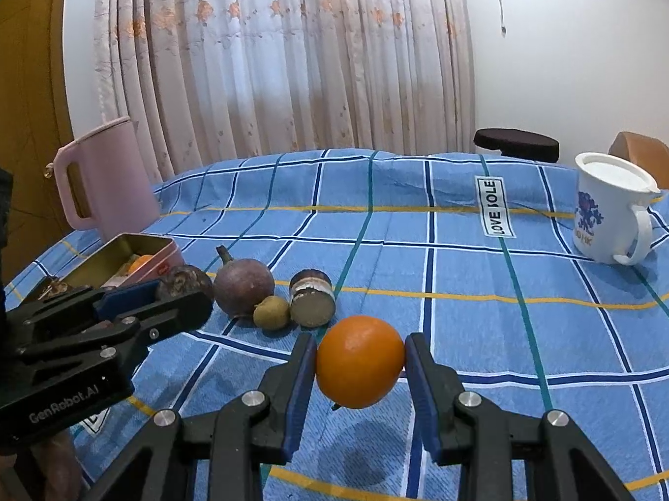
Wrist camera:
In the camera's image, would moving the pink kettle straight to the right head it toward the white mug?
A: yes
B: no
A

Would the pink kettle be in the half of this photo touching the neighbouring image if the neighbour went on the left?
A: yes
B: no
A

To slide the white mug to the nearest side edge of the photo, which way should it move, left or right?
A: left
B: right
B

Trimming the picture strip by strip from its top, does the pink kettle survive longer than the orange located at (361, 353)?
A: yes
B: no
B

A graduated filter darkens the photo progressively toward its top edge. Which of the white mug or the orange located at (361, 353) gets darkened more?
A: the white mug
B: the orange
A

